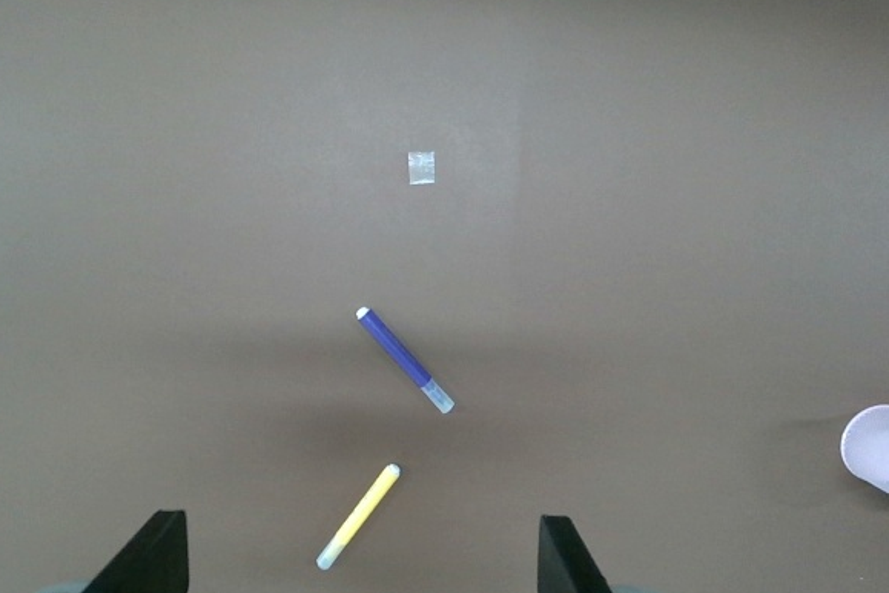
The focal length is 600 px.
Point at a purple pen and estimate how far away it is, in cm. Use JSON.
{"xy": [372, 323], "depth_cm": 57.8}
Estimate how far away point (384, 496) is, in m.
0.607
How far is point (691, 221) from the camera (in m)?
0.567
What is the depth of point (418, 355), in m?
0.588
